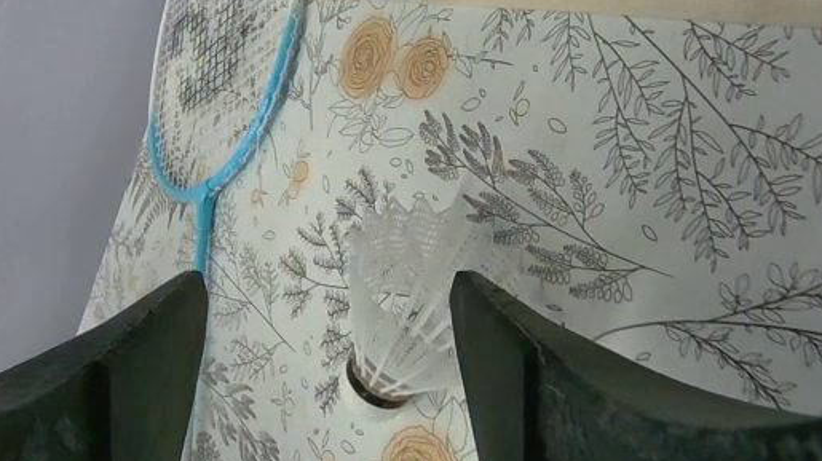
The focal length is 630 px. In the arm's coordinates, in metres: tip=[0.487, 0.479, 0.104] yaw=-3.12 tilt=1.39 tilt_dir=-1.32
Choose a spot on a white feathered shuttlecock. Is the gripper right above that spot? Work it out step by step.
White feathered shuttlecock: pixel (412, 321)
Where the gripper would land: (532, 331)
Offset right in the picture ≈ -0.019 m
Offset up in the picture ≈ 0.003 m
Picture right, in the arm's axes = (cos(yaw), sin(yaw)) = (cos(-3.12), sin(-3.12)) = (-1.000, -0.022)
Picture up, in the arm's axes = (-sin(yaw), cos(yaw)) = (0.022, -1.000)
Move = offset right × picture right + offset up × picture up = -0.019 × (-1.000, -0.022) + 0.003 × (0.022, -1.000) = (0.019, -0.003) m
Goal = tip + move = (0.487, 0.479) + (0.019, -0.003) = (0.506, 0.476) m
Length of the move = √(0.019² + (-0.003)²) = 0.019 m
Lined up (within 0.02 m)? 0.019 < 0.02, so yes
